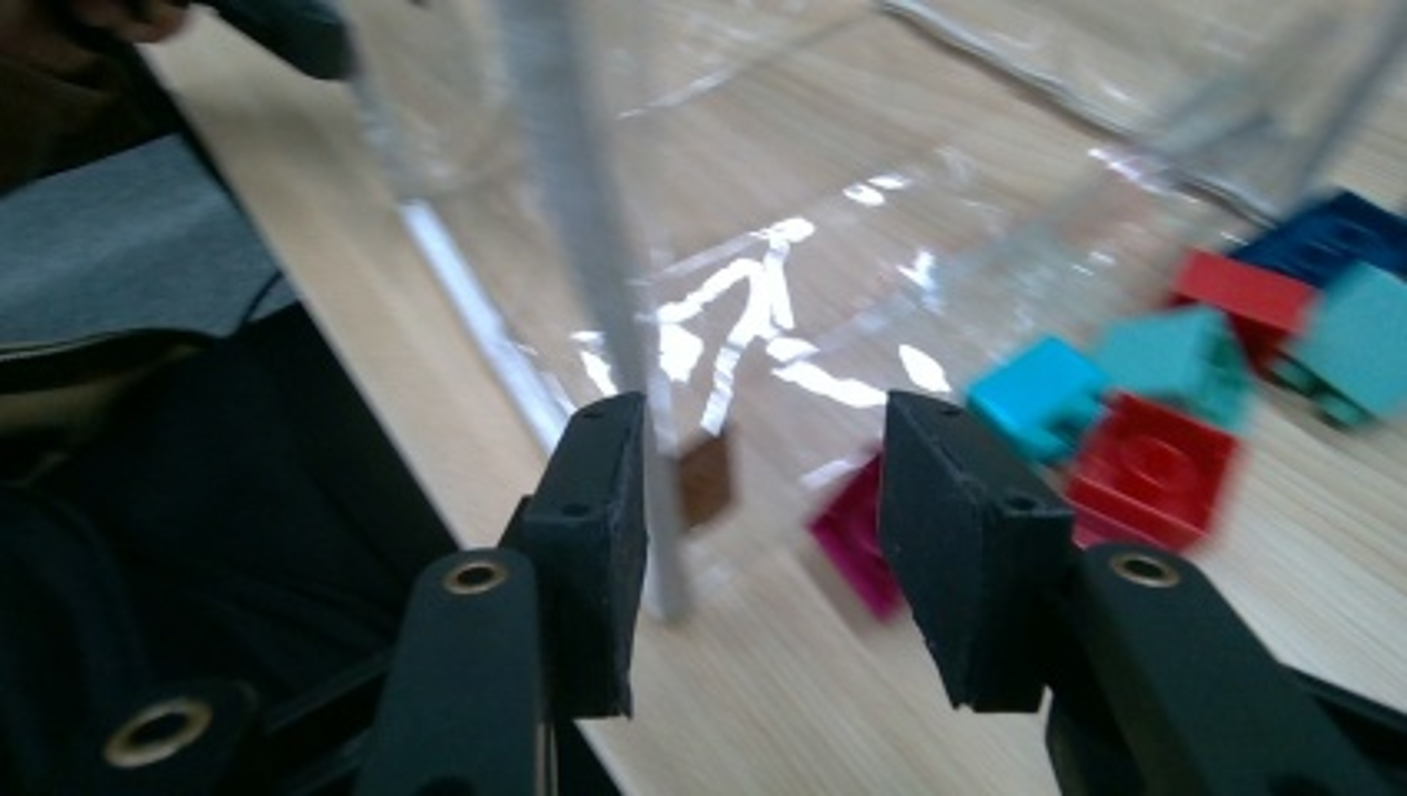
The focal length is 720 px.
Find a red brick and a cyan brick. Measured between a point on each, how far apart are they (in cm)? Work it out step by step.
Red brick: pixel (1149, 475), depth ≈ 17.4 cm
Cyan brick: pixel (1036, 399), depth ≈ 17.8 cm
Gap across the image ≈ 3.2 cm
Depth gap = 17.8 - 17.4 = 0.4 cm
Distance = sqrt(gap across the image^2 + depth gap^2) = sqrt(3.2^2 + 0.4^2) = 3.2 cm
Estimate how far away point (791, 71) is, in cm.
31.7
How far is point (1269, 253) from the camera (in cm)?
22.6
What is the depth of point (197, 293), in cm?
109.3
